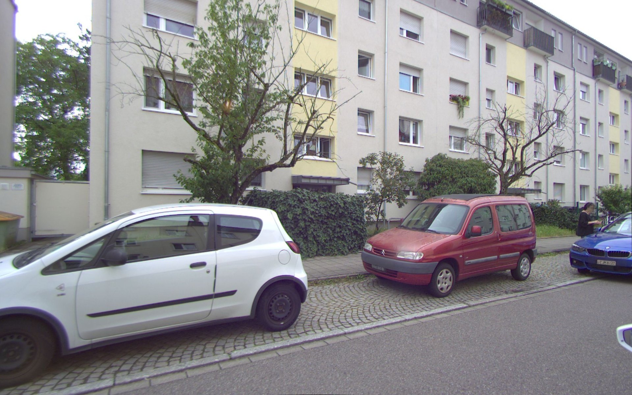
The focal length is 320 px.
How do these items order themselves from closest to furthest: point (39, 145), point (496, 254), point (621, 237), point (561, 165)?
point (496, 254) < point (621, 237) < point (561, 165) < point (39, 145)

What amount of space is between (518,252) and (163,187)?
36.3 ft

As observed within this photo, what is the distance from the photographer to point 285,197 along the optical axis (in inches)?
329

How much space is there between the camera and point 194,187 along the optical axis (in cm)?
901

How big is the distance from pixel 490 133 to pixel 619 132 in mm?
20754

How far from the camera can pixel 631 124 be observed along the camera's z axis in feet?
108

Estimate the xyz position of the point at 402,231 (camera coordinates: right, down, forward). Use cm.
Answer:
(159, 57, 612)

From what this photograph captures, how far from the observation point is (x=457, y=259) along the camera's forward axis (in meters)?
5.74

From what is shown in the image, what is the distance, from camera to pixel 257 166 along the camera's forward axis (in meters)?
9.93

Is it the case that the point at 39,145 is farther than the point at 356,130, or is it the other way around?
the point at 39,145

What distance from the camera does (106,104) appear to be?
1051 centimetres

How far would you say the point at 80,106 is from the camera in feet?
102

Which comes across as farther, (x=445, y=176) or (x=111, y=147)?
(x=445, y=176)

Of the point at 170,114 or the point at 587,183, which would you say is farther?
the point at 587,183

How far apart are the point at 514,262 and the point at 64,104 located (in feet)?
131

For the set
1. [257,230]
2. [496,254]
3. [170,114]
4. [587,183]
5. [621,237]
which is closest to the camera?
[257,230]

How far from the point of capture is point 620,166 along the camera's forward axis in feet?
105

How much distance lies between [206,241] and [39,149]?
3692 cm

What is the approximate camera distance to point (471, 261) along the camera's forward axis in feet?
19.9

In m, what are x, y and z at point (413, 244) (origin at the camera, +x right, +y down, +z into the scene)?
(1.61, 0.73, 5.47)

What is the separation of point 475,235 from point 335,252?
379cm

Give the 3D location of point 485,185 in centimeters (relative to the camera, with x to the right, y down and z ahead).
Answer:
(780, -67, 1519)

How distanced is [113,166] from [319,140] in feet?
29.0
